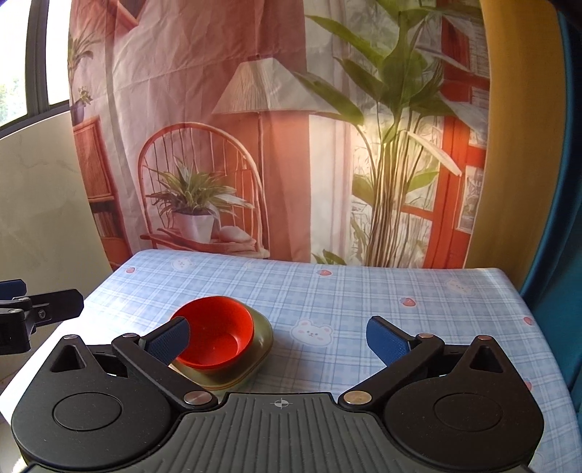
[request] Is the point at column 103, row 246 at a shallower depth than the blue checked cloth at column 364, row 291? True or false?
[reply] false
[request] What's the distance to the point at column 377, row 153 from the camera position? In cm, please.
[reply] 53.3 cm
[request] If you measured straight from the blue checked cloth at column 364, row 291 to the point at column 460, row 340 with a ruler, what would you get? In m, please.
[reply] 0.215 m
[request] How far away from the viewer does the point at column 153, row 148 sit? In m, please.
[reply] 0.691 m
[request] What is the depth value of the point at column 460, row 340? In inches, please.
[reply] 14.6 in
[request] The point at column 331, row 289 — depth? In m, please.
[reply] 0.533 m
